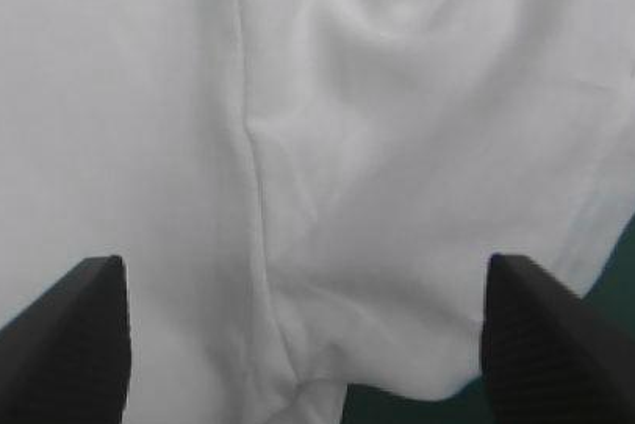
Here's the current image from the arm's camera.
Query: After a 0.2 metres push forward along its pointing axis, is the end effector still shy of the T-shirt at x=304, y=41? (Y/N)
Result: N
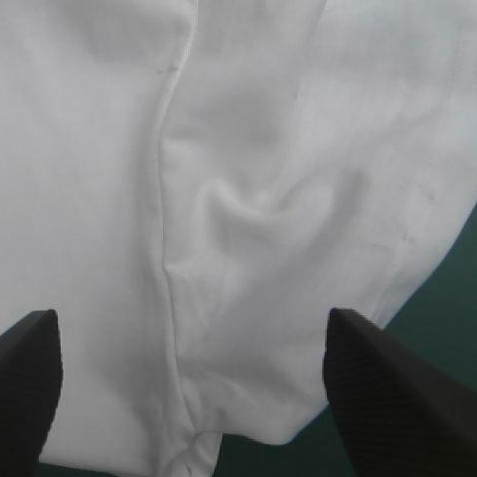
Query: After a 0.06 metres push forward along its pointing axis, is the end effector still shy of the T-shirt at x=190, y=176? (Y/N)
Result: Y
